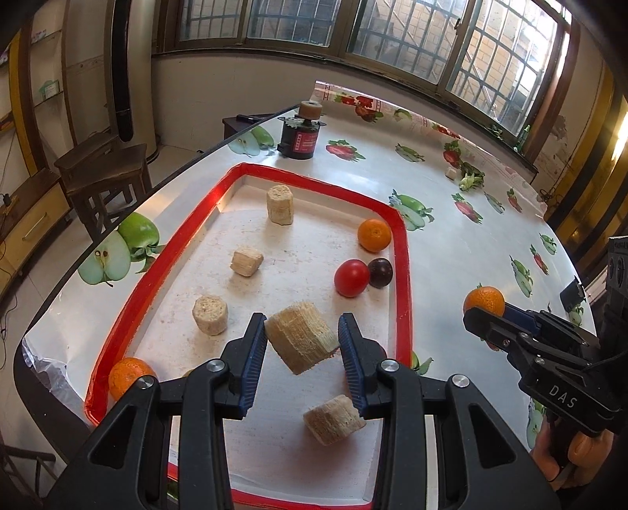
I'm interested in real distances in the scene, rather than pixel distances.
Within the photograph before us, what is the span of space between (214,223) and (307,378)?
0.176 metres

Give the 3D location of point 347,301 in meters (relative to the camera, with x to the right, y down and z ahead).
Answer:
(0.041, 0.040, 0.212)

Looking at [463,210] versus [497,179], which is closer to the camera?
[463,210]

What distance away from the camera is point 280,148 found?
1.137 ft

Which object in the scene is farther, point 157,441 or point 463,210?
point 463,210

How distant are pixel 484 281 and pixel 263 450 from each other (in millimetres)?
333

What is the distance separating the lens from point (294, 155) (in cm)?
35.8

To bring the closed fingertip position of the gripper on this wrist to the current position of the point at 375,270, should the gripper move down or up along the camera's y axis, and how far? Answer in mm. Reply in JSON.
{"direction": "up", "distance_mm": 23}

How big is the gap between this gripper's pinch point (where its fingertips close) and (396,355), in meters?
0.099

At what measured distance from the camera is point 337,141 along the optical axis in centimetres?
44.5

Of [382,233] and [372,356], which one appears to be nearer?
[372,356]

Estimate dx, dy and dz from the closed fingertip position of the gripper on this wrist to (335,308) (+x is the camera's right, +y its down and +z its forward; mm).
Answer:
(30, 9, 75)

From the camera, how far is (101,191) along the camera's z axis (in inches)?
27.66

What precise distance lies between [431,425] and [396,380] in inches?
6.00

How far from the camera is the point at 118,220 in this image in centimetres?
19.3

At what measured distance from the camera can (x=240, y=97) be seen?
1.299 metres

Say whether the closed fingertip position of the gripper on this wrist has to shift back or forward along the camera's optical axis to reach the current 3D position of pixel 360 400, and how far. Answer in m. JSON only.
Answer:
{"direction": "back", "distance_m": 0.063}

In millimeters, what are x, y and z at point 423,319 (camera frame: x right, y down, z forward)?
(122, 63, 215)

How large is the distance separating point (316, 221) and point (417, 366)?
0.185 meters

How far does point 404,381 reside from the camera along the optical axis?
0.067 m

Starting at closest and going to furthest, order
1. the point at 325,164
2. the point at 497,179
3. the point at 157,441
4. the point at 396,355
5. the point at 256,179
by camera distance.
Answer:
the point at 157,441
the point at 396,355
the point at 256,179
the point at 325,164
the point at 497,179

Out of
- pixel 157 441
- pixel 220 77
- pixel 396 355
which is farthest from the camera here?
pixel 220 77

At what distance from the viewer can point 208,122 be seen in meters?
1.494

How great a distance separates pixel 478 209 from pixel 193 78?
6.009 feet

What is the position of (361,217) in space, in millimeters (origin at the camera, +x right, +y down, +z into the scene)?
(73, -48, 287)

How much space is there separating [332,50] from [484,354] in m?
1.555

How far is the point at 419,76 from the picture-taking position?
1.030 metres
